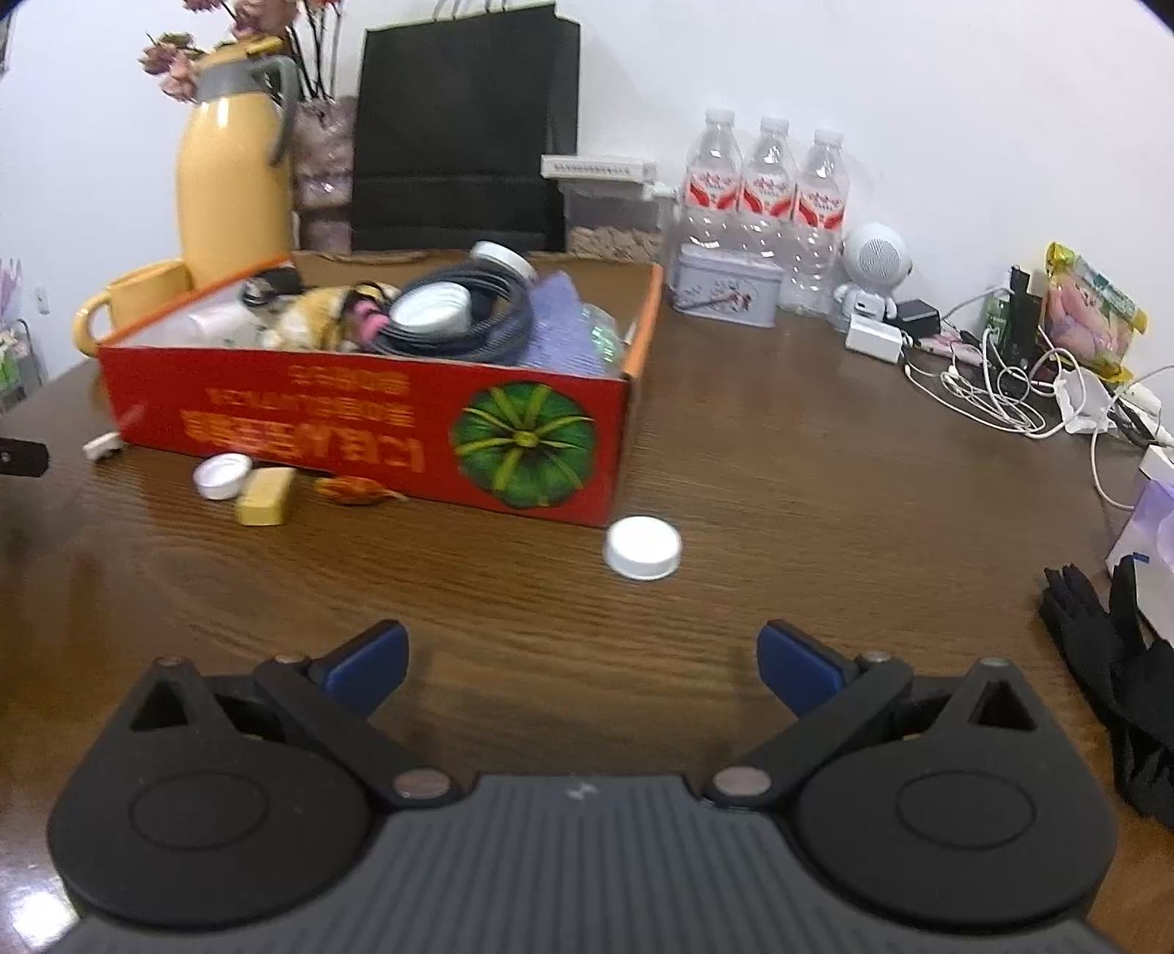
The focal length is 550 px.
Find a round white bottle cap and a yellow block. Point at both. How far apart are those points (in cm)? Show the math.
Round white bottle cap: pixel (642, 548), depth ≈ 21.4 cm
Yellow block: pixel (263, 505), depth ≈ 21.4 cm
Offset in the image plane ≈ 16.7 cm
Depth offset = 21.4 − 21.4 = 0.0 cm
Distance = √(offset in the image plane² + depth offset²) = √(16.7² + 0.0²) = 16.7 cm
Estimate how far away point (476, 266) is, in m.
0.30
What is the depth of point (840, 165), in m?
0.48
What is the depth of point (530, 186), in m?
0.50
